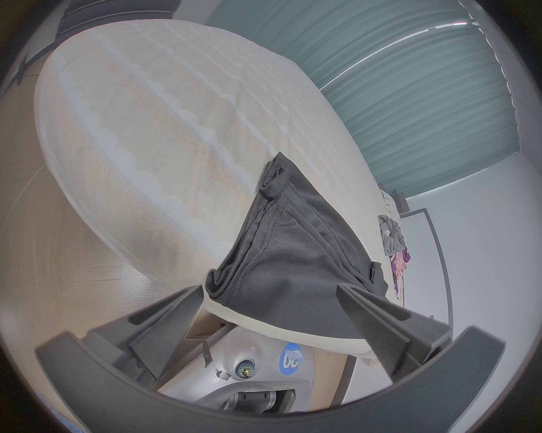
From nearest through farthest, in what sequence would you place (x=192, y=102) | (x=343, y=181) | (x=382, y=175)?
(x=192, y=102) → (x=343, y=181) → (x=382, y=175)

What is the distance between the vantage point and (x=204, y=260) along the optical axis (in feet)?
0.348

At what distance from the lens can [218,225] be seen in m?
0.119

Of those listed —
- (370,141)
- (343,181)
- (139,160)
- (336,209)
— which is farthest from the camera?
(370,141)

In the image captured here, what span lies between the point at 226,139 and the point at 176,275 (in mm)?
142

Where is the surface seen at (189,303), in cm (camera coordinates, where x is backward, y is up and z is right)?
(-7.3, -5.2, -4.8)

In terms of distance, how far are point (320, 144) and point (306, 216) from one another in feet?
0.918

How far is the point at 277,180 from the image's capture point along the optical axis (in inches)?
6.67

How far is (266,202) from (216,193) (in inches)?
2.21

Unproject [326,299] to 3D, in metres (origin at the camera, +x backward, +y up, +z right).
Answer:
(-0.174, -0.113, 0.076)

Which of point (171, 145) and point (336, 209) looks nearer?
point (171, 145)

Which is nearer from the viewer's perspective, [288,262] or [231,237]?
[231,237]

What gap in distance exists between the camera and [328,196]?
28.5cm

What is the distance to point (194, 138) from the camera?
11.9cm

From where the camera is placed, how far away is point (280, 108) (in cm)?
26.8

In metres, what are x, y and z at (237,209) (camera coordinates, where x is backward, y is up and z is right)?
(-0.135, 0.007, -0.030)

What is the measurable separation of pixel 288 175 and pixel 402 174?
2.063 m

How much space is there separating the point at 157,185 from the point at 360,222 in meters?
0.481

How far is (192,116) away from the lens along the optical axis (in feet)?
0.401

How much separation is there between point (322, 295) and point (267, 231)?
11.6 centimetres

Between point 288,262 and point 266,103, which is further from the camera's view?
point 266,103

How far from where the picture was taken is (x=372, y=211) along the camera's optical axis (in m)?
0.597

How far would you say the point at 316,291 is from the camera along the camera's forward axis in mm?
166
